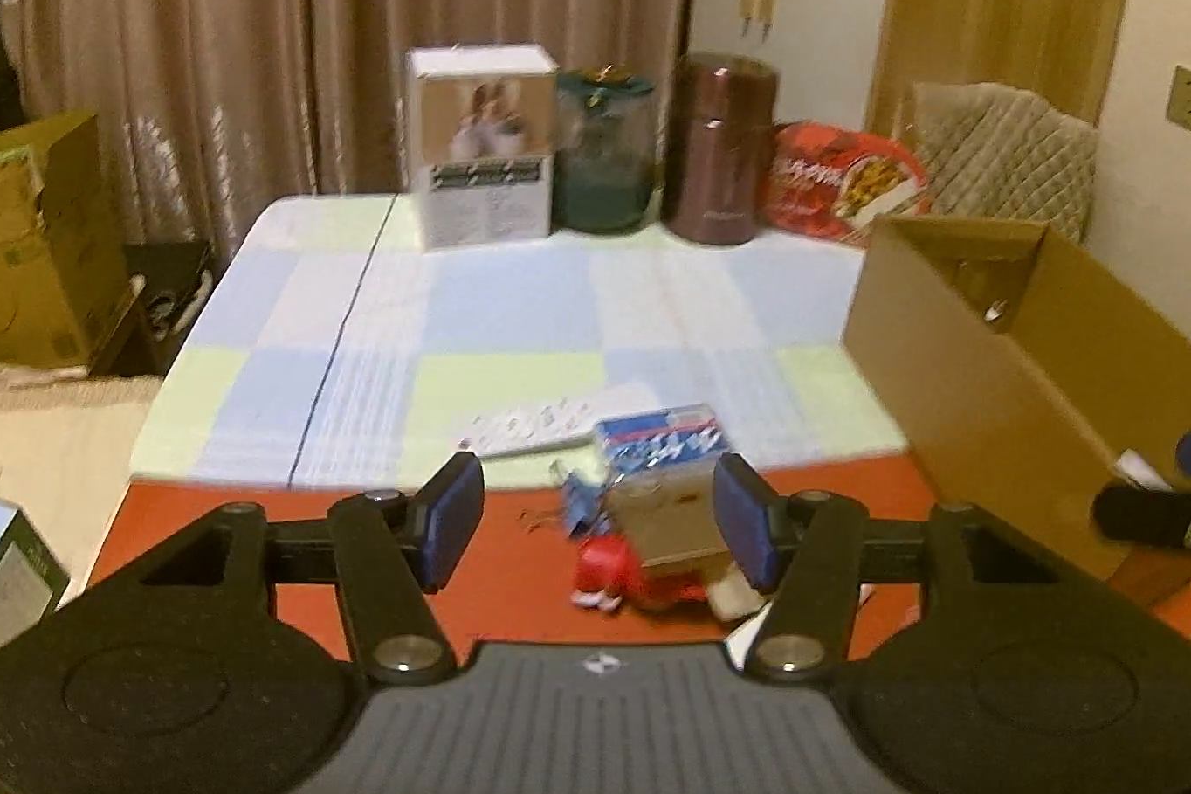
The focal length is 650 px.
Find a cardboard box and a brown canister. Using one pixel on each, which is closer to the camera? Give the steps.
Cardboard box: at (1018, 365), depth ≈ 32.1 cm
Brown canister: at (722, 105), depth ≈ 62.5 cm
Depths: 32.1 < 62.5
Closer: cardboard box
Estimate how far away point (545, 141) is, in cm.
62.0
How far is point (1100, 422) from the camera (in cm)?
44.8
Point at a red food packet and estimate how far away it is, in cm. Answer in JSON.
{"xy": [834, 180], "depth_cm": 70.2}
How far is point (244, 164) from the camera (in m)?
1.442
